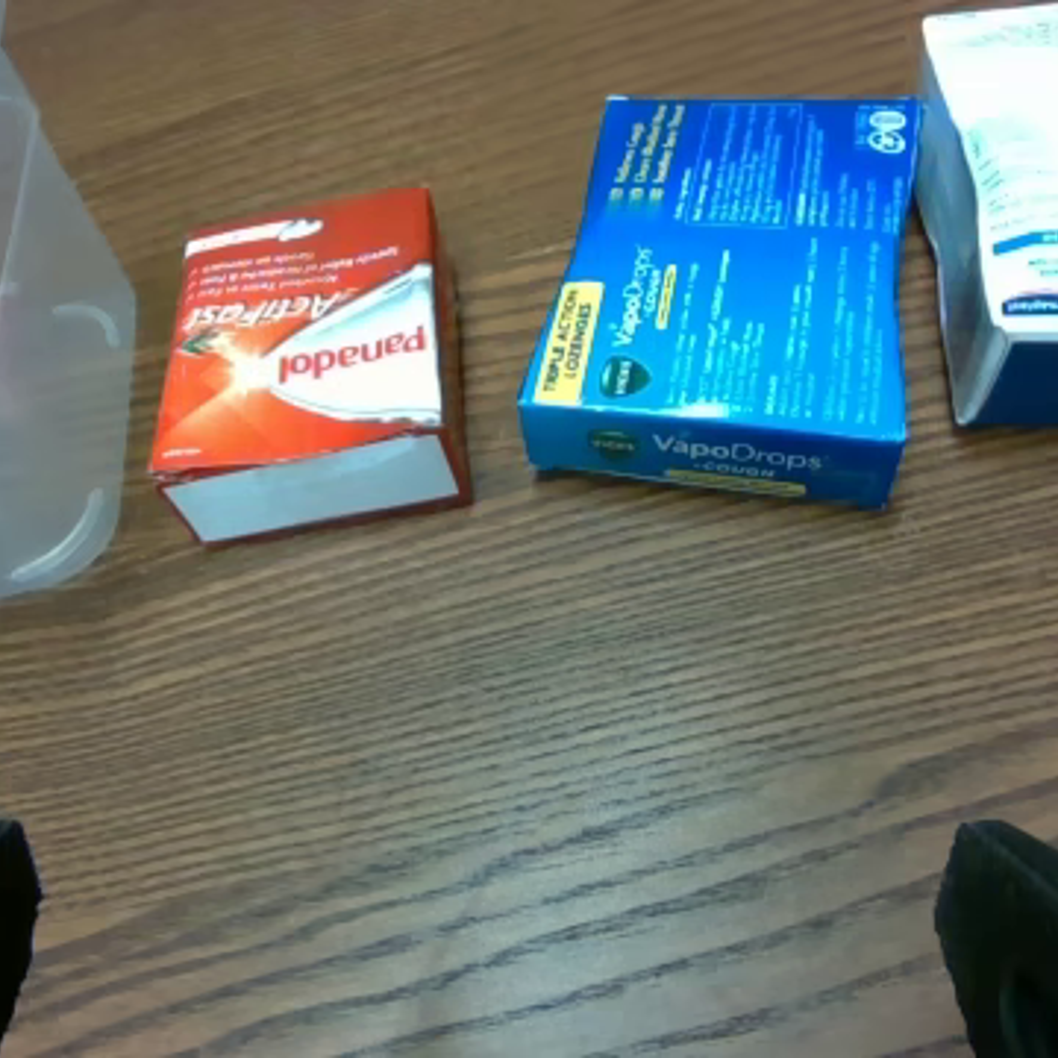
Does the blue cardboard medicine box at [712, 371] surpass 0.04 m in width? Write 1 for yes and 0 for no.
1
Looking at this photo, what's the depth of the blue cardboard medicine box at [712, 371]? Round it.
0.20 m or so.
